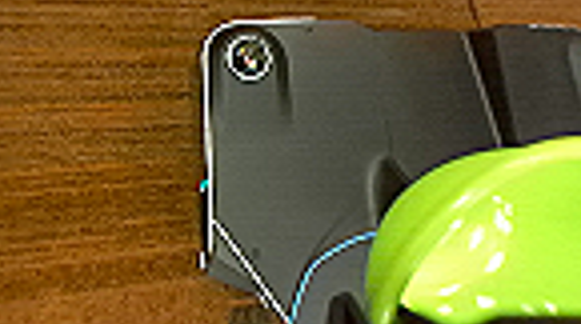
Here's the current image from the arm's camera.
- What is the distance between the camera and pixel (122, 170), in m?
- It's roughly 0.678 m from the lens.
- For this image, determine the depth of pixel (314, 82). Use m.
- 0.452 m, roughly.
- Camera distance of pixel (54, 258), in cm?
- That's 65.4 cm.
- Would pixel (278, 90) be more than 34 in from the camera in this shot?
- No.
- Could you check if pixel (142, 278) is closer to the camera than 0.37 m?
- No.
